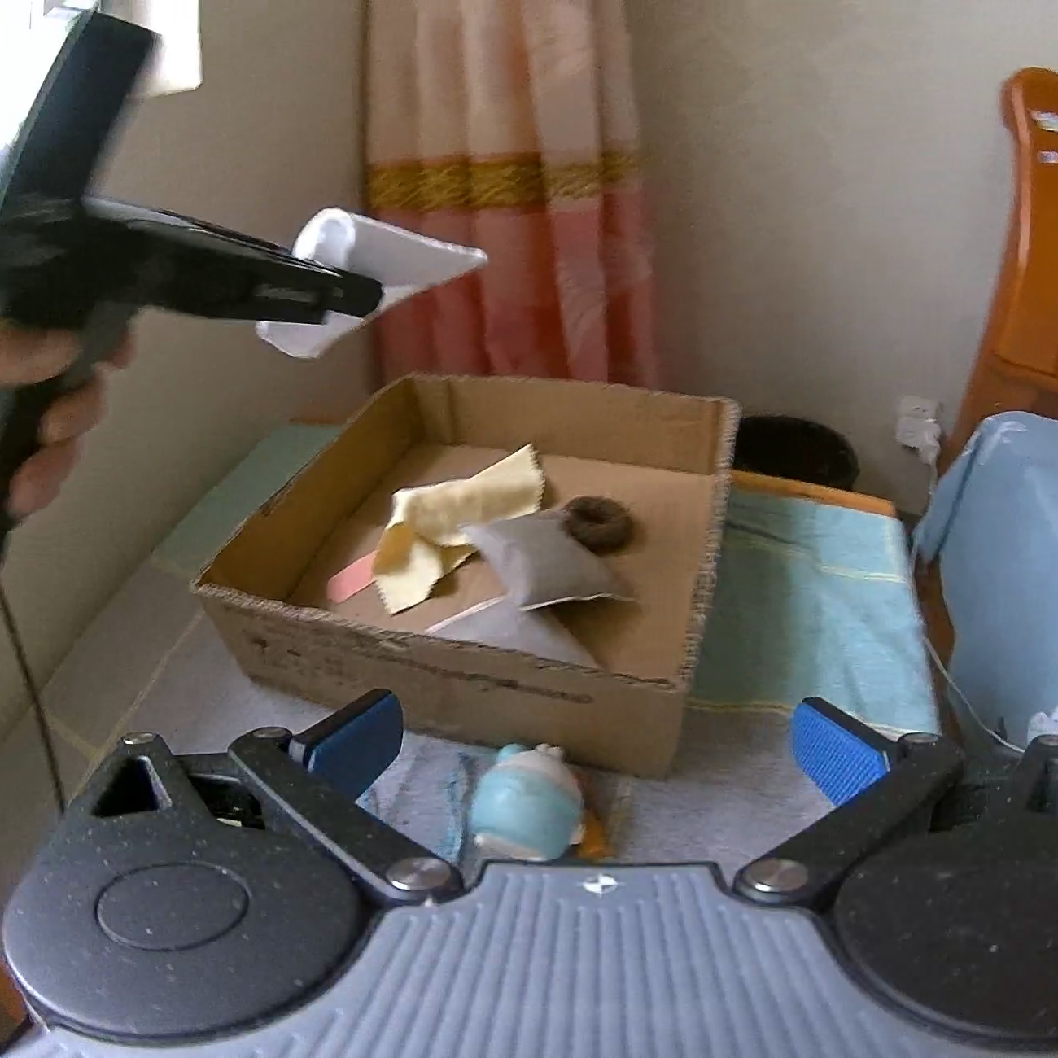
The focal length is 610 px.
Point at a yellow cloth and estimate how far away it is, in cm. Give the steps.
Position in the image: (456, 505)
Edge pixels: (425, 485), (477, 551)
Size in the image = sqrt((477 - 425)^2 + (551 - 485)^2) = 84 px
Real size: about 5.3 cm
Depth = focal length * real size / size in the image = 610 * 5.3 / 84 = 38.5 cm
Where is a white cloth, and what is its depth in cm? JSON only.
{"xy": [391, 261], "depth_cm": 22.7}
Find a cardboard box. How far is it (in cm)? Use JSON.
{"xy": [456, 692], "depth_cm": 25.7}
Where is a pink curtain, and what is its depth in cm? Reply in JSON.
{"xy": [513, 204], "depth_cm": 61.5}
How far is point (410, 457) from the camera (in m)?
0.459
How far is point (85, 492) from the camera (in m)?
0.342
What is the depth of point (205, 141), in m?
0.357
